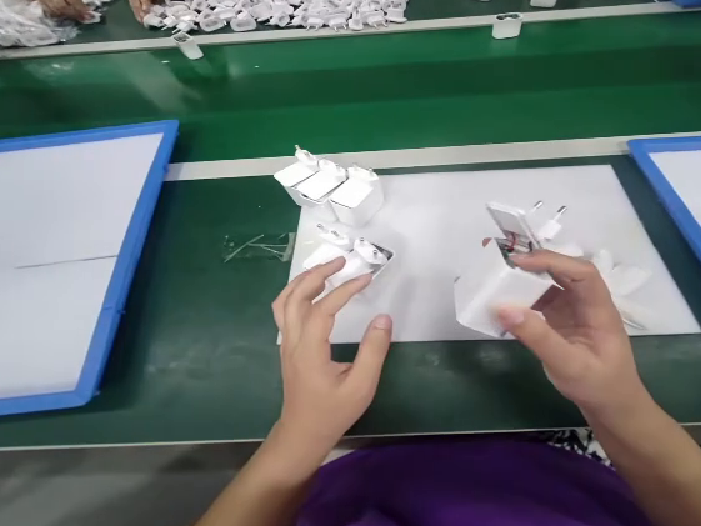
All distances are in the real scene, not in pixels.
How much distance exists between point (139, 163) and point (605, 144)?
23.26 inches

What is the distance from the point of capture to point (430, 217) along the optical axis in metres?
0.443

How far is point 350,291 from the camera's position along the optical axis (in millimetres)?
287

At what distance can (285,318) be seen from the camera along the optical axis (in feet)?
1.023

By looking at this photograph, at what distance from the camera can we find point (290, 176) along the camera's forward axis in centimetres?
41.8

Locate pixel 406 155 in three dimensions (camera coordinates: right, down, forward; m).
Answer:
(0.068, -0.175, 0.474)

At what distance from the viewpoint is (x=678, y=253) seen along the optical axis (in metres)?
0.374

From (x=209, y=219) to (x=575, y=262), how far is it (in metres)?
0.412

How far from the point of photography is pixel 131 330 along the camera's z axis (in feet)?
1.503

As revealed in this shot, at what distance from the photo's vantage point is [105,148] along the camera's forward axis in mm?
541

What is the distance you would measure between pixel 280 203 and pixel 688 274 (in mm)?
444

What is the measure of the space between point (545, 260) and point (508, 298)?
36 millimetres

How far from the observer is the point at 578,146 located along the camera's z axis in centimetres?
45.6

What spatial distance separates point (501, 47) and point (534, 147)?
0.371m

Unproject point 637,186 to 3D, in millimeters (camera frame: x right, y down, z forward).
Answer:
(324, -110, 413)

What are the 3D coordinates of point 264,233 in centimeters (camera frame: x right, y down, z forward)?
(-9.7, -4.8, 48.0)

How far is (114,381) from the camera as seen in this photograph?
0.441 metres
